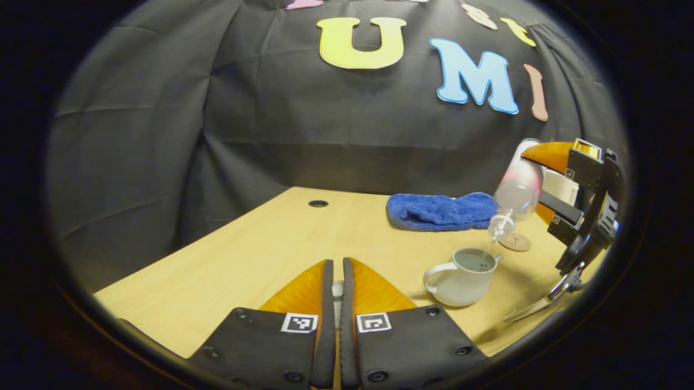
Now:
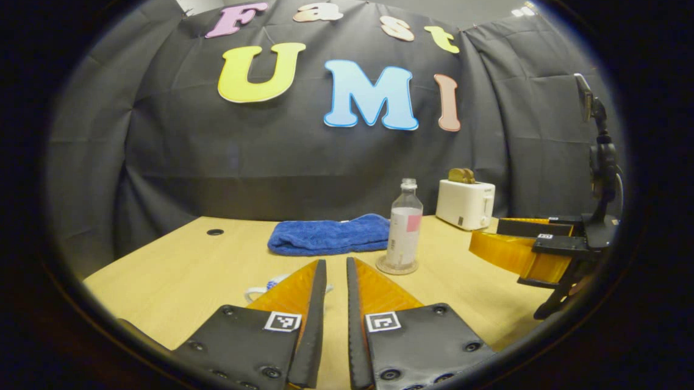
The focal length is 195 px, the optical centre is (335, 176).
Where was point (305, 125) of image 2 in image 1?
[418, 97]
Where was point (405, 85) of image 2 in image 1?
[503, 70]
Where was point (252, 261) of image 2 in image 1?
[379, 235]
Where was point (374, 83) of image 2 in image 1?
[477, 65]
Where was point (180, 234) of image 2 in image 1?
[277, 205]
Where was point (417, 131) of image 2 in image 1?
[516, 116]
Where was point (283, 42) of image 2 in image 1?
[381, 17]
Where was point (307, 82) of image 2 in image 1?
[413, 56]
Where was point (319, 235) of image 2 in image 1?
[444, 209]
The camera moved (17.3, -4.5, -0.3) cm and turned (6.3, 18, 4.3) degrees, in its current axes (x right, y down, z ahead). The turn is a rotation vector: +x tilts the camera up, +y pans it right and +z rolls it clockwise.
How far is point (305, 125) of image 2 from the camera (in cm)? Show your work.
Match in image 1: (418, 97)
Lens distortion: too large to triangulate
Depth ~ 65.0 cm
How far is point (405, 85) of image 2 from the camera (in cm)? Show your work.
Match in image 1: (503, 70)
Lens distortion: too large to triangulate
Depth ~ 68.6 cm
